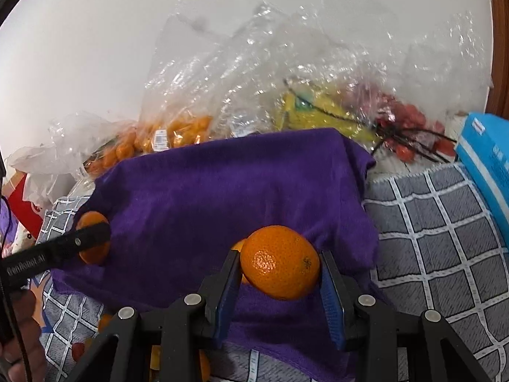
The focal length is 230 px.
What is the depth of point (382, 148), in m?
0.248
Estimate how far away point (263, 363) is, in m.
0.122
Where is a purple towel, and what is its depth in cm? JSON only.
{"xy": [175, 208], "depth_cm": 24.0}
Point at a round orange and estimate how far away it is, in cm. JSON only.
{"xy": [280, 261], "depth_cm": 10.3}
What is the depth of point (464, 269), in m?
0.128
